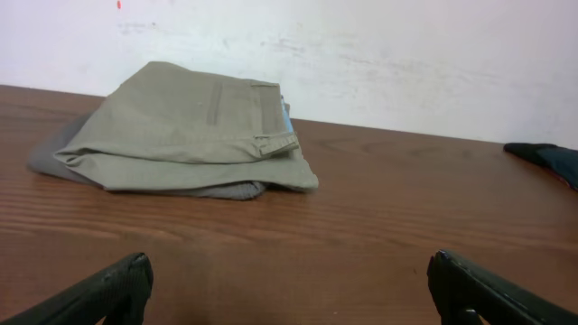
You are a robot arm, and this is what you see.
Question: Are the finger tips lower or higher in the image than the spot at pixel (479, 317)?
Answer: In the image, the finger tips appear higher than the spot at pixel (479, 317).

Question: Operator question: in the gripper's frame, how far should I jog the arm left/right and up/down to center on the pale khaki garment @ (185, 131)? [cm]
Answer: It's 13.7 cm left and 5.8 cm down in the gripper's frame.

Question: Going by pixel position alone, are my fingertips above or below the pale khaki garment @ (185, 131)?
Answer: In the photo, the fingertips are below the pale khaki garment @ (185, 131).

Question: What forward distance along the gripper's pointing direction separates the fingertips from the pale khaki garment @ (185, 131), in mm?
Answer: Close to 288 mm.

